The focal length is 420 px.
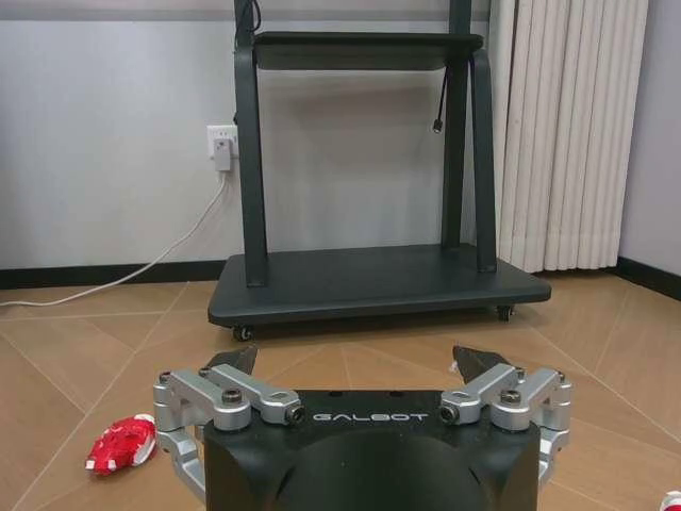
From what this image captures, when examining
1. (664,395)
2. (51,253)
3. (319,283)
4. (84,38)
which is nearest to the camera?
(664,395)

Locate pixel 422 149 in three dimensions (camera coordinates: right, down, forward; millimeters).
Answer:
(242, -311, 1169)

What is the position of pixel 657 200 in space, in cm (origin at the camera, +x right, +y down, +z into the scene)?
(81.1, -15.3, 105.1)

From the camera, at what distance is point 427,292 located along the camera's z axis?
84.0cm

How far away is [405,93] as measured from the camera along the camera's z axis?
1.126 meters

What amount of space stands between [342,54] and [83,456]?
0.861 meters

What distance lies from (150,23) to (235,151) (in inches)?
14.31

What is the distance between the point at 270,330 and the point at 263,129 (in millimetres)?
545

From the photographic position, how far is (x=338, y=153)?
45.22 inches

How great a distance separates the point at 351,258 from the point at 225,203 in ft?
1.266

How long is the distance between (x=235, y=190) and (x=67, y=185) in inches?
17.32

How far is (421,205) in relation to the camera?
1.210m

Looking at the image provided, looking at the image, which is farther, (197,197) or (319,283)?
(197,197)

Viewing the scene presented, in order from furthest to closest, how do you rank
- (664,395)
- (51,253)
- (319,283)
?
(51,253) > (319,283) > (664,395)

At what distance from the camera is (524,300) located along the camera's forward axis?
842mm

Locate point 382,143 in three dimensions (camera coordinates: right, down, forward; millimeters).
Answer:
(127, -325, 1153)

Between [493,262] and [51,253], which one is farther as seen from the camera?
[51,253]

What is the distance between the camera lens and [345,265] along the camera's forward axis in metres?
1.031

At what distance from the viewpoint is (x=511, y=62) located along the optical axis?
101.1 cm

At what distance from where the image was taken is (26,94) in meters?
1.033

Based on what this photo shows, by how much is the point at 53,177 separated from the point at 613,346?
4.484 feet

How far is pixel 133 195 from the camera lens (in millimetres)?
1124

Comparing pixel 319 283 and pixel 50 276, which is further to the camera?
pixel 50 276
